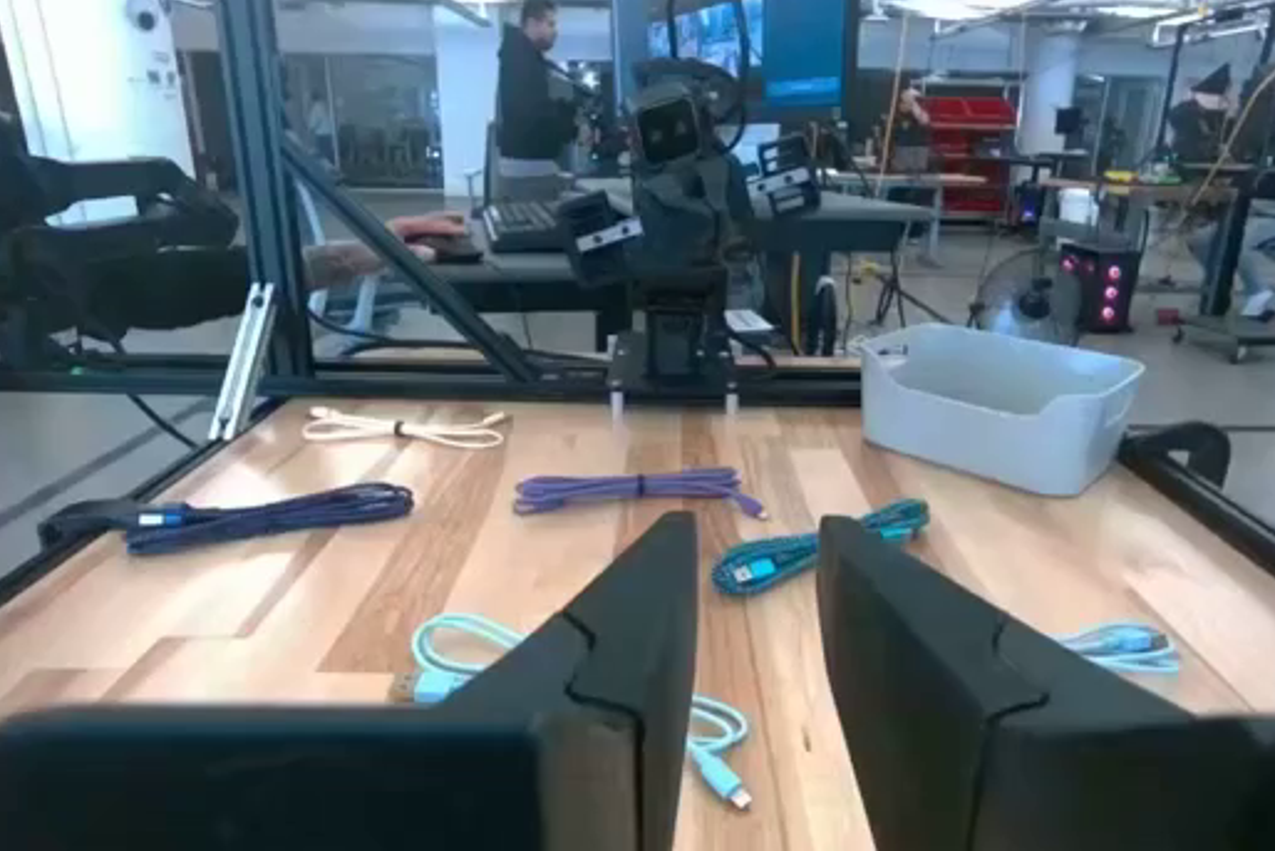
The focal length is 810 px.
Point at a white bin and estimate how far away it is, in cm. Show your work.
Position in the image: (1038, 437)
Edges: (862, 385), (1123, 432)
Apparent size = √((1123 − 862)² + (432 − 385)²) = 265 px
True size ≈ 19.9 cm
Depth = focal length × true size ÷ apparent size = 810 × 19.9 ÷ 265 = 60.8 cm
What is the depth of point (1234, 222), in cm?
451.9
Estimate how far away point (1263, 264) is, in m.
4.718
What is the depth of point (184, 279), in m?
0.809
